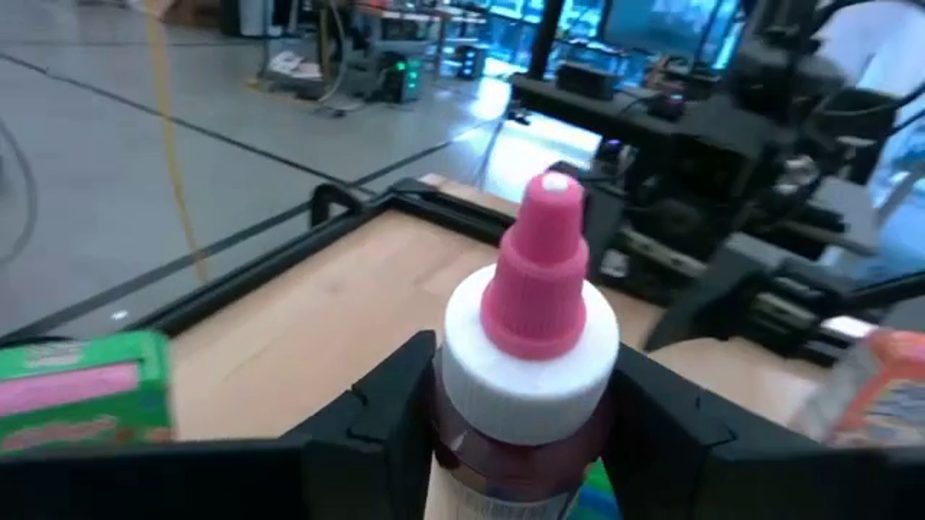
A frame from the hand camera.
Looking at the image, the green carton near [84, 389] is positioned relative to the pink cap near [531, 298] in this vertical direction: down.
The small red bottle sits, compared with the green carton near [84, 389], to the right in the photo.
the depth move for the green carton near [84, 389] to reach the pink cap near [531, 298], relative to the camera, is closer
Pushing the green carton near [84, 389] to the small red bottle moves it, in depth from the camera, closer
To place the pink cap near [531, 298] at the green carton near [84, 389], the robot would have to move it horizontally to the left in the image.
